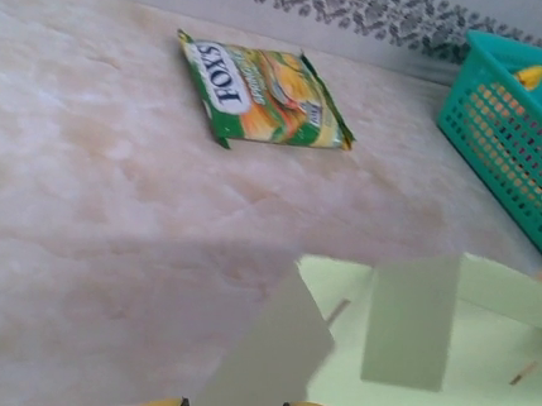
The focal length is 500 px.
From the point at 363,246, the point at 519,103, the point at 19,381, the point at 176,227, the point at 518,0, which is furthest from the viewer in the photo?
the point at 518,0

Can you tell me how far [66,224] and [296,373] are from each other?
195mm

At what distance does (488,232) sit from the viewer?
20.83 inches

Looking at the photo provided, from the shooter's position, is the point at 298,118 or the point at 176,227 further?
the point at 298,118

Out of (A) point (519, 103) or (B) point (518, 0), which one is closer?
(A) point (519, 103)

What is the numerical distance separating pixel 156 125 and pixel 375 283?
0.852 feet

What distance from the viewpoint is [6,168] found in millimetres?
298

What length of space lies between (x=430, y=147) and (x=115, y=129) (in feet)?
1.24

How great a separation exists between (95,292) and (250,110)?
0.21m

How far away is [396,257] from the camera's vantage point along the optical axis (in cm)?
42.5

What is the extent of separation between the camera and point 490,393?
0.879ft

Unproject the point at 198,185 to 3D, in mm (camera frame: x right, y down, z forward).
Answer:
(-54, -13, 370)

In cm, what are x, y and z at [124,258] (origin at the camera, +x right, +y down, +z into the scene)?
(-8.9, 3.4, 29.5)

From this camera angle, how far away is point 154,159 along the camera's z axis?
0.36 meters

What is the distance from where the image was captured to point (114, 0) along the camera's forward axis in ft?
1.60

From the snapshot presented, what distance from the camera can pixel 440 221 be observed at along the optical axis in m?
0.50

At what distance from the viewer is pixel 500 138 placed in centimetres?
57.1

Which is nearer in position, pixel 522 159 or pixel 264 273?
pixel 264 273

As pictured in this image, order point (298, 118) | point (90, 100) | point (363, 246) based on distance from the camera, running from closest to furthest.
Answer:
point (90, 100) → point (363, 246) → point (298, 118)

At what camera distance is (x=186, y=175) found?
37.0 cm

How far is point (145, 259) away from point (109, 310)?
0.145 ft

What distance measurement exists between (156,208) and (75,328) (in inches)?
4.24

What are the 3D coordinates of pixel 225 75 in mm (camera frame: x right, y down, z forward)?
(-40, -110, 438)
